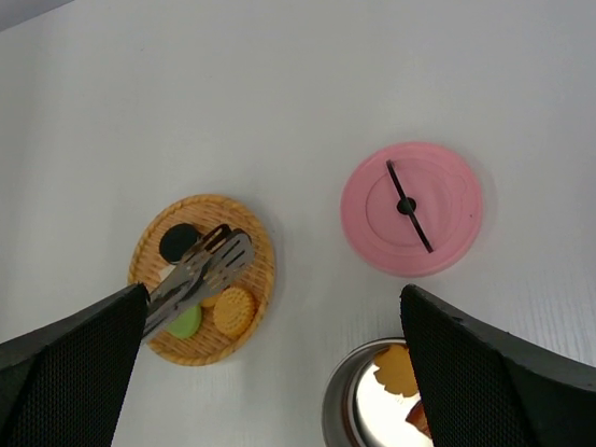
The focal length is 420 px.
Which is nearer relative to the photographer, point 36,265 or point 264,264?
point 264,264

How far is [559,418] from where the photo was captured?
67mm

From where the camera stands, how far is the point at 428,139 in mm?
403

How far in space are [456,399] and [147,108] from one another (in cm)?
54.0

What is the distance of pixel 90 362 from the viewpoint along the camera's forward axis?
10.3 cm

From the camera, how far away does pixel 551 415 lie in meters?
0.069

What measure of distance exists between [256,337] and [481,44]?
0.356m

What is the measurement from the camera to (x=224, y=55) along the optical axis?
1.716 feet

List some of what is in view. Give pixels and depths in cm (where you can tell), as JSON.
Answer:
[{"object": "tong heads", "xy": [206, 259]}, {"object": "steel lunch box", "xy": [351, 444], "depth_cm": 33.8}]

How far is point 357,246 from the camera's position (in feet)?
1.291

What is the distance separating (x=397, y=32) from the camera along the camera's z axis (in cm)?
44.4

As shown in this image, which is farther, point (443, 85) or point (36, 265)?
point (36, 265)

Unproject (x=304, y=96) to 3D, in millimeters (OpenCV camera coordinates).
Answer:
(7, -139, 465)

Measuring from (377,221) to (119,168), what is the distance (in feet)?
1.135

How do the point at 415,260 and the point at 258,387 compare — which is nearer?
the point at 415,260

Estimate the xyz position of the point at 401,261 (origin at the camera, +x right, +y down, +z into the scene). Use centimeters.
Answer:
(9.1, 3.3, 37.5)

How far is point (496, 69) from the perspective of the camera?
1.300 feet

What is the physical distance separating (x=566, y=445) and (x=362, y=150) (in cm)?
37.5
